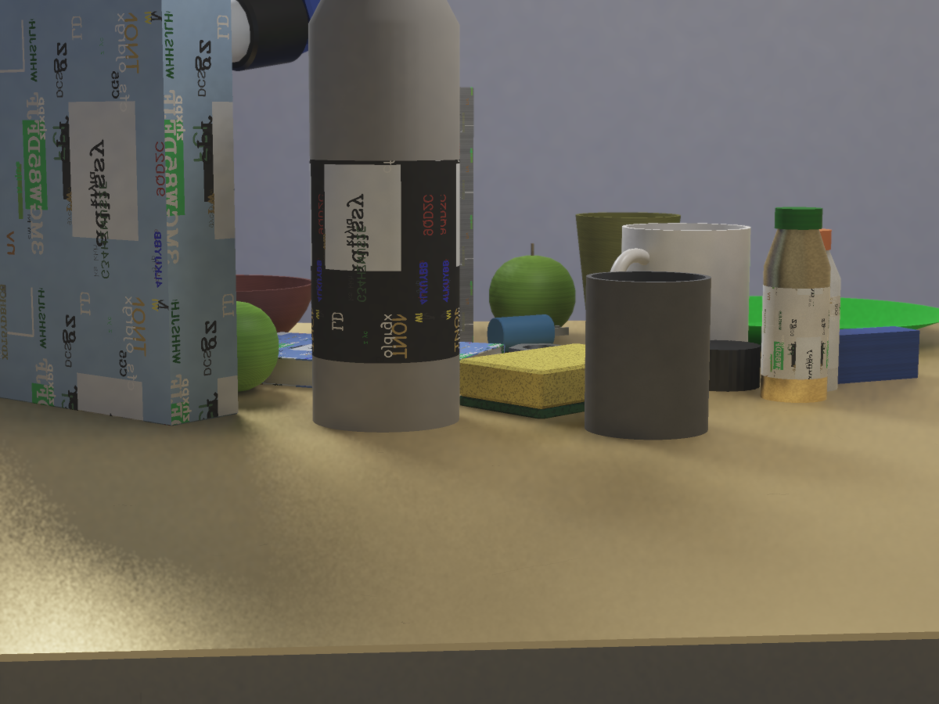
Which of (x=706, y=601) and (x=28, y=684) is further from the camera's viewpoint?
(x=706, y=601)

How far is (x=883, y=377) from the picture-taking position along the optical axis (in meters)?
1.139

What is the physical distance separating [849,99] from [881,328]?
2472mm

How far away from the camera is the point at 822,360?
104.8 centimetres

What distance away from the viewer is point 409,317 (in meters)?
0.936

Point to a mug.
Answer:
(647, 354)

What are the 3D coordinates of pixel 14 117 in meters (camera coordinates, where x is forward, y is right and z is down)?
(1.020, -0.283, -0.146)

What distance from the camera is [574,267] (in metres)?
3.775

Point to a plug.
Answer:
(523, 330)

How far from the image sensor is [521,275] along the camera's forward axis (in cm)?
134.8

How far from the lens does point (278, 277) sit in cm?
135.8

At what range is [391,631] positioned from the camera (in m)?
0.570

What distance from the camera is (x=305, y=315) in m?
4.030

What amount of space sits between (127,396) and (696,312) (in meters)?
0.341

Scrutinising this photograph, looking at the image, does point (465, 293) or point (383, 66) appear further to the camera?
point (465, 293)

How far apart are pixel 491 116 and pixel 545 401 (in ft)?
9.424

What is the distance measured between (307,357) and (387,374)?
0.185 meters

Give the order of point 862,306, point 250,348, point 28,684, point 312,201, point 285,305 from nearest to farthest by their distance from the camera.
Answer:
point 28,684, point 312,201, point 250,348, point 285,305, point 862,306

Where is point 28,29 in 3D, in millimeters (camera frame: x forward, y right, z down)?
(1003, -269, -197)
